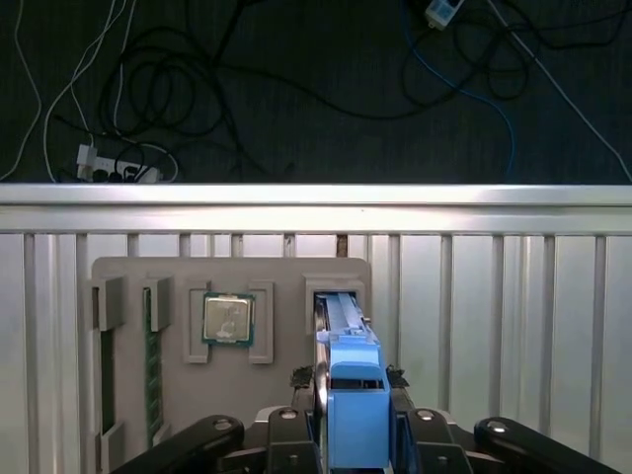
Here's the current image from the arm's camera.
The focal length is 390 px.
Which is nearer to us in this shot, the grey fixture tray at <296, 273> or the disk at <345, 326>?
=> The disk is in front.
what is distance of the point at <22, 114> to the camera
=> That's 112.2 cm.
What's the distance to the processor chip at <228, 320> from the camera position?
=> Around 27.7 cm.
Of the two, the point at <362, 27> and the memory stick at <153, 359>, which one is farther back?
=> The point at <362, 27> is more distant.
camera to the ribbed metal tabletop at <493, 326> distance pls
=> Looks like 29.9 cm.
